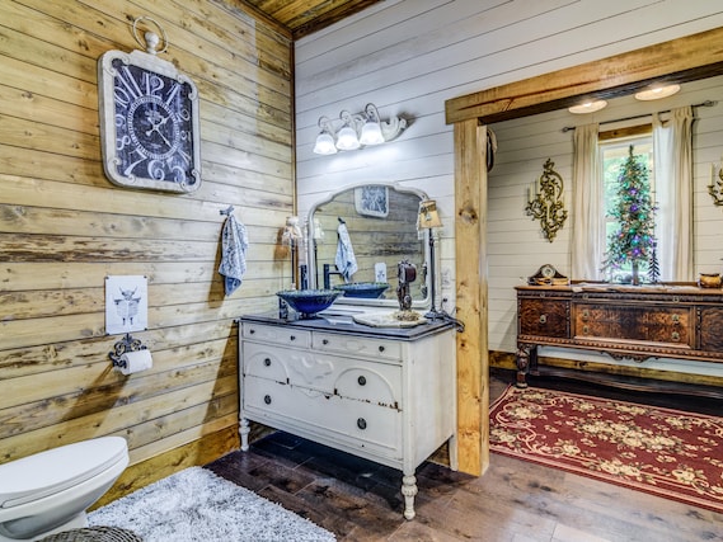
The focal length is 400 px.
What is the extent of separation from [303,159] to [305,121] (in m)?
0.28

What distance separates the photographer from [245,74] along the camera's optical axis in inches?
109

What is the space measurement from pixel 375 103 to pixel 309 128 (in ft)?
2.03

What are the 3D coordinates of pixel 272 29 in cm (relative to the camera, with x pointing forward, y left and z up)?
(295, 64, 176)

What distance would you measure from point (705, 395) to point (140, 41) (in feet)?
15.3

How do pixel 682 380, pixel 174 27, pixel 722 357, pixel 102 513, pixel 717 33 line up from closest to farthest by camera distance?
pixel 717 33, pixel 102 513, pixel 174 27, pixel 722 357, pixel 682 380

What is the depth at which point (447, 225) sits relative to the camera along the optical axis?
2.35 metres

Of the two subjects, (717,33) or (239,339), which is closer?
(717,33)

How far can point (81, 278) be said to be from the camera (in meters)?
2.02

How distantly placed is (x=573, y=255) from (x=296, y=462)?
314 cm

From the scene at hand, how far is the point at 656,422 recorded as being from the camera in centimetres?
285

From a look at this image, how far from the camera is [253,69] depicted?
2.82 meters

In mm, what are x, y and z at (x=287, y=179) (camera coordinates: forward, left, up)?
(3062, 555, 694)

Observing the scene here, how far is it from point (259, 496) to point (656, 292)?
3.15m

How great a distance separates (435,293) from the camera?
2.42m

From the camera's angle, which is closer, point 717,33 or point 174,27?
point 717,33

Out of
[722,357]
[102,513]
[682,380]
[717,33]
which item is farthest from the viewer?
[682,380]

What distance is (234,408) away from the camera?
8.97 feet

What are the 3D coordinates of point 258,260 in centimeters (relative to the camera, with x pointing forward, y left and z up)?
(288, 73, 7)

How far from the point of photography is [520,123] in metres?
4.12

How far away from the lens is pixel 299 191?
3100 millimetres

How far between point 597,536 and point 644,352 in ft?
6.23
